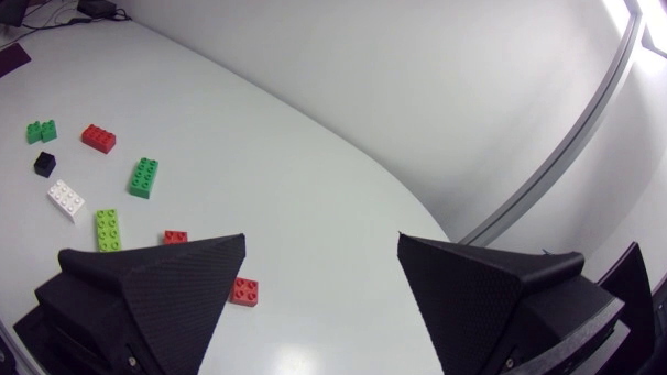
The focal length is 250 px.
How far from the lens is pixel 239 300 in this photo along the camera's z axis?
0.267m

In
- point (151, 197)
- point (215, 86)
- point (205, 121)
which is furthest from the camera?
point (215, 86)

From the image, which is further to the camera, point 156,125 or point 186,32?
point 186,32

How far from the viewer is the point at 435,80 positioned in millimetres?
664

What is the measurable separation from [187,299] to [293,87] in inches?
30.27

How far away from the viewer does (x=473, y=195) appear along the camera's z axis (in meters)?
0.864

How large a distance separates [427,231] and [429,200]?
0.250 meters

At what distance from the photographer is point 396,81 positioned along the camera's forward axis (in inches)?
27.09

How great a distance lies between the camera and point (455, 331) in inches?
2.59

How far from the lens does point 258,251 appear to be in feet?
1.156

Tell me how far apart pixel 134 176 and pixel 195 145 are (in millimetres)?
156

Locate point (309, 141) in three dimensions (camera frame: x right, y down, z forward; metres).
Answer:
(-0.064, -0.125, 0.669)

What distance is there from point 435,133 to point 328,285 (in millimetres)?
609

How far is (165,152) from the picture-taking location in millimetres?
362

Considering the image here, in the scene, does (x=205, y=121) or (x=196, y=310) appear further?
(x=205, y=121)

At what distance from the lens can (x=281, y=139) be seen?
0.597 m

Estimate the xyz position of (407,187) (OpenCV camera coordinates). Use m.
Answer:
(0.271, 0.001, 0.890)
